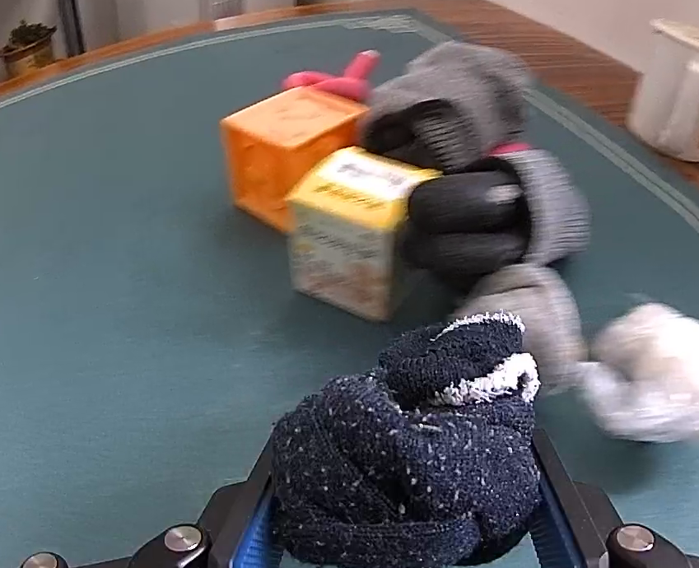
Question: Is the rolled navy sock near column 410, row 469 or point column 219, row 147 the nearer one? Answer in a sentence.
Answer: Between the rolled navy sock near column 410, row 469 and point column 219, row 147, the lens is nearest to the rolled navy sock near column 410, row 469.

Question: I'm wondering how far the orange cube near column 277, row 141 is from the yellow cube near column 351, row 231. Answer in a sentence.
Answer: The distance from the yellow cube near column 351, row 231 to the orange cube near column 277, row 141 is 7.0 cm.

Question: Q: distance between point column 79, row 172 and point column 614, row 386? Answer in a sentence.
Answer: As the crow flies, point column 79, row 172 to point column 614, row 386 is 35.1 cm.

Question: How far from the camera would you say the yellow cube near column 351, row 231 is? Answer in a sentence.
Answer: The distance from the camera to the yellow cube near column 351, row 231 is 19.1 cm.

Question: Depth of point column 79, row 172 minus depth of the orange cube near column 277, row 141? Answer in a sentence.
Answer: The range offset of point column 79, row 172 beyond the orange cube near column 277, row 141 is 9.3 cm.

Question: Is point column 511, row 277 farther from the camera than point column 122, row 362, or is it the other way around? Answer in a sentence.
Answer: Of point column 511, row 277 and point column 122, row 362, the more distant from the viewpoint is point column 122, row 362.

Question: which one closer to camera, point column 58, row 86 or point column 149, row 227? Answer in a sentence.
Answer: Out of point column 58, row 86 and point column 149, row 227, closest to the camera is point column 149, row 227.

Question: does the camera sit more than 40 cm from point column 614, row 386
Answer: no

